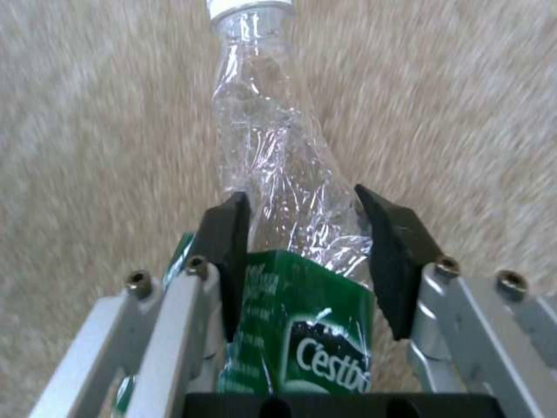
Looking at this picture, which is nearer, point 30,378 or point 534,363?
point 534,363

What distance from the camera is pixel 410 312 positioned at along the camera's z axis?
0.288 ft

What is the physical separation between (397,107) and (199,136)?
0.125 metres

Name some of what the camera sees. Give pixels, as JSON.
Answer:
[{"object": "crushed clear green-labelled bottle", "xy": [278, 175]}]

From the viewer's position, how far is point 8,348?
14.4cm

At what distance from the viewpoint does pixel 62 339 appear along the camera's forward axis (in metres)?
0.144

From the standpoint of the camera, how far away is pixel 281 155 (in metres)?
0.122

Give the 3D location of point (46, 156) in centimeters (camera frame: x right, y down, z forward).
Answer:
(-14.7, -2.6, 17.5)

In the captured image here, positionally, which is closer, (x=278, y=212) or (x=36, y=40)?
(x=278, y=212)

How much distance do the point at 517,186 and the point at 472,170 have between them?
0.081 ft

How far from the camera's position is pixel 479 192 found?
0.157 metres

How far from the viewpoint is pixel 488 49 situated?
0.184 m

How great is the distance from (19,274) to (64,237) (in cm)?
2.7

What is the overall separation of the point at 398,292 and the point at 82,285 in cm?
15.9

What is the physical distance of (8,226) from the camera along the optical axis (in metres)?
0.162

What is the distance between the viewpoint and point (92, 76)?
0.191 m

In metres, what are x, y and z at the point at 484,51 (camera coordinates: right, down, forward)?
(0.136, -0.080, 0.183)

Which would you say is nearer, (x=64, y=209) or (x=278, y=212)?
(x=278, y=212)
